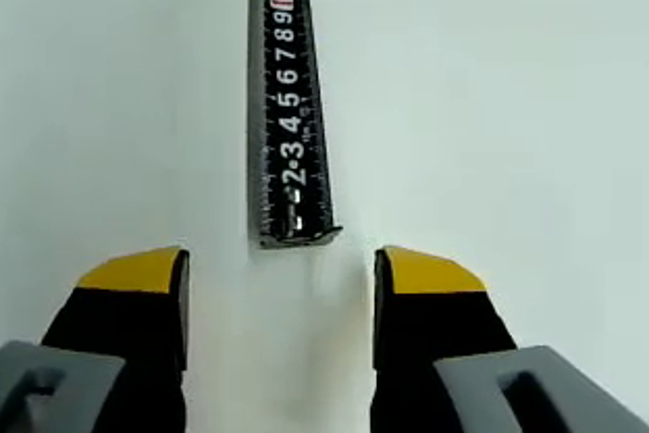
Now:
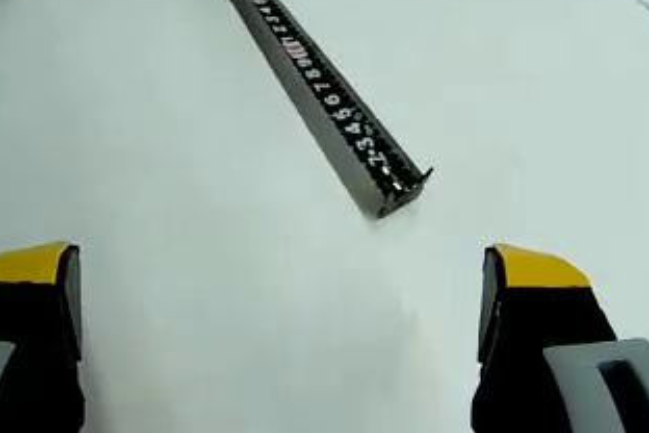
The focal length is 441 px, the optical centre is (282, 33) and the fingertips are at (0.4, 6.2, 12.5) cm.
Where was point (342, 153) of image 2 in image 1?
[258, 149]
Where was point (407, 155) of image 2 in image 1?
[330, 190]
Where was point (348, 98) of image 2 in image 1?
[307, 83]
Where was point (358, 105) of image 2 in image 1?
[313, 97]
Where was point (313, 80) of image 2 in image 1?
[279, 42]
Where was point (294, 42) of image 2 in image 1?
out of view
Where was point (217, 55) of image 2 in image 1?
out of view
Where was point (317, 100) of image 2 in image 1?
[265, 71]
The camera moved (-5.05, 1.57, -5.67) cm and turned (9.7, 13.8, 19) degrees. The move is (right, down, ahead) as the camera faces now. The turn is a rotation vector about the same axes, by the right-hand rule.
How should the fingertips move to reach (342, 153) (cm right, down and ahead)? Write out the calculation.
In image 1: (258, 149)
Lens distortion: small
Corrected for the turn = (258, 149) rotated by (-9.7, -13.8, -19) degrees = (202, 258)
Parallax in x = 202 - 342 = -140 px
Pixels from centre = 202 - 282 = -80 px
Depth = (focal length × move right - pixels from centre × move ahead) / parallax = (441 × (-5.05) - (-80) × (-5.67)) / (-140) = (-2227.05 - 453.6) / (-140) = -2680.65 / (-140) = 19.1 cm
Right of the camera ≈ 2.7 cm
Down from the camera ≈ 5.4 cm
Offset = (right, down, depth) - fingertips = (2.7, 5.4, 19.1) - (0.4, 6.2, 12.5) = (2.3, -0.8, 6.6) cm
If I closed now, would that point be between the fingertips? no
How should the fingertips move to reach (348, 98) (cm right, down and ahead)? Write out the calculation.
In image 1: (307, 83)
Lens distortion: small
Corrected for the turn = (307, 83) rotated by (-9.7, -13.8, -19) degrees = (229, 167)
Parallax in x = 229 - 348 = -119 px
Pixels from centre = 229 - 282 = -53 px
Depth = (focal length × move right - pixels from centre × move ahead) / parallax = (441 × (-5.05) - (-53) × (-5.67)) / (-119) = (-2227.05 - 300.51) / (-119) = -2527.56 / (-119) = 21.2 cm
Right of the camera = (x - centre x) × depth / focal length = (348 - 282) × 21.2 / 441 = 3.2 cm
Down from the camera = (y - centre y) × depth / focal length = (98 - 33) × 21.2 / 441 = 3.1 cm
Offset = (right, down, depth) - fingertips = (3.2, 3.1, 21.2) - (0.4, 6.2, 12.5) = (2.8, -3.1, 8.7) cm
If I closed now, would that point be between the fingertips? no
